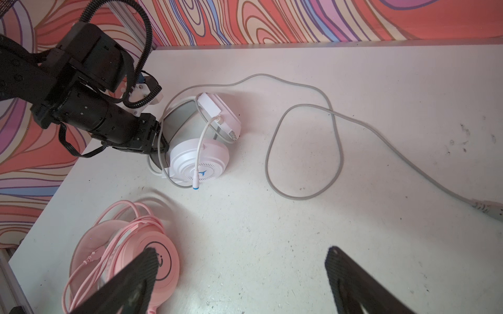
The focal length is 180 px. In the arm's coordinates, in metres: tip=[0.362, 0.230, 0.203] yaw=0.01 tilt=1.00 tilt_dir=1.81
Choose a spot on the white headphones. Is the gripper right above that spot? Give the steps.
White headphones: at (200, 156)
Where the gripper would land: (282, 256)
Gap right in the picture: about -0.101 m
Gap up in the picture: about 0.128 m
Picture right, in the arm's axes = (cos(yaw), sin(yaw)) = (cos(0.01), sin(0.01)) = (1.000, 0.010)
Picture up, in the arm's axes = (-sin(yaw), cos(yaw)) = (-0.010, 1.000)
Move = gap right * picture right + gap up * picture up = -0.101 * (1.000, 0.010) + 0.128 * (-0.010, 1.000) = (-0.102, 0.127) m
New position = tip + move = (0.362, 0.230) + (-0.102, 0.127) = (0.260, 0.357) m
Distance to move = sqrt((-0.102)^2 + 0.127^2) = 0.163 m
Lined up (within 0.02 m)? 0.163 >= 0.02, so no
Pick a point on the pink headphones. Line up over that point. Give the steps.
Pink headphones: at (119, 234)
Where the gripper would land: (282, 256)
Gap right in the picture: about -0.237 m
Gap up in the picture: about 0.030 m
Picture right, in the arm's axes = (cos(yaw), sin(yaw)) = (cos(0.01), sin(0.01)) = (1.000, 0.010)
Picture up, in the arm's axes = (-sin(yaw), cos(yaw)) = (-0.010, 1.000)
Move = gap right * picture right + gap up * picture up = -0.237 * (1.000, 0.010) + 0.030 * (-0.010, 1.000) = (-0.237, 0.028) m
New position = tip + move = (0.362, 0.230) + (-0.237, 0.028) = (0.125, 0.258) m
Distance to move = sqrt((-0.237)^2 + 0.028^2) = 0.239 m
Lined up before the move (within 0.02 m)? 0.239 >= 0.02, so no
